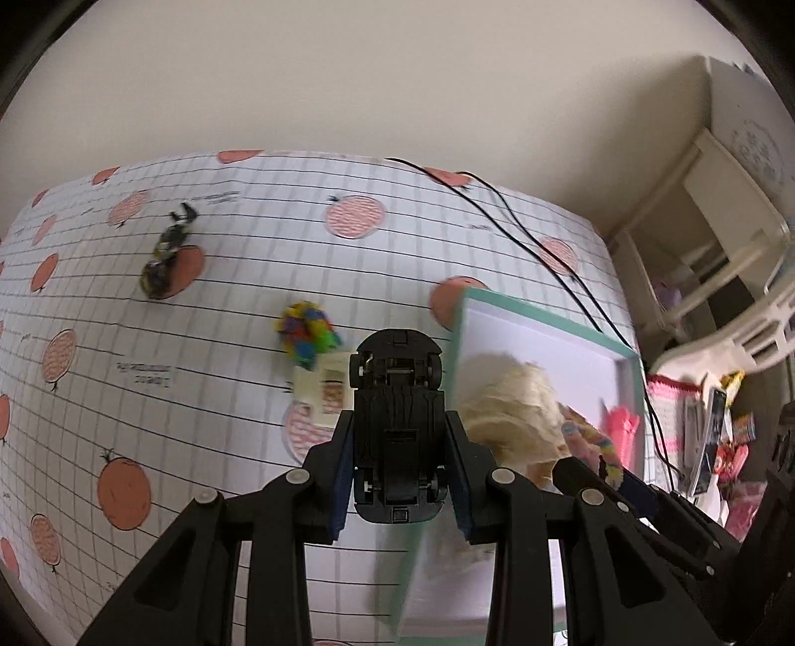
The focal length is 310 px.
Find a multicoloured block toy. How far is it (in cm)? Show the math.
Pixel: (308, 335)
Edges: (284, 350), (327, 317)
Size in pixels = sqrt((327 - 284)^2 + (350 - 317)^2) = 54 px
Real size: about 4.2 cm
Distance = focal length * real size / size in pixels = 310 * 4.2 / 54 = 24.1 cm
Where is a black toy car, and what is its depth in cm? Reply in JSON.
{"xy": [395, 421], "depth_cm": 10.6}
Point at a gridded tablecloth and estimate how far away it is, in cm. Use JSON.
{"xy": [209, 349], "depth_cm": 22.7}
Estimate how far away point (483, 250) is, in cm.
32.6
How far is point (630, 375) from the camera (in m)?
0.272
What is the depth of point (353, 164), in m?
0.354
